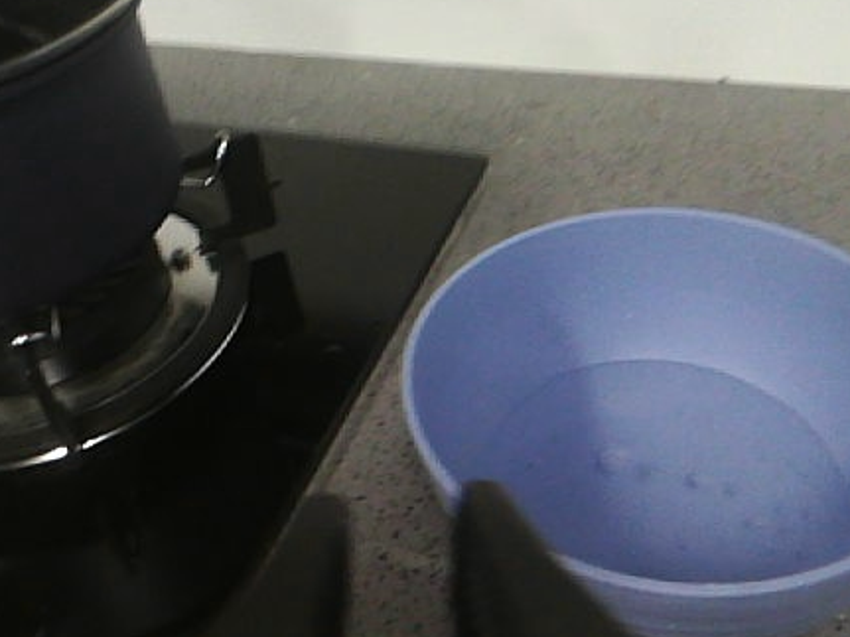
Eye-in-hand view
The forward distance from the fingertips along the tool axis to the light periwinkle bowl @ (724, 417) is 0.188 metres.
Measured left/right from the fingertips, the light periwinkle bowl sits 0.108 metres to the right.
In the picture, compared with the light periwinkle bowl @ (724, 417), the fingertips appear lower.
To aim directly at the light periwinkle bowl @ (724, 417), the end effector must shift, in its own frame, down.
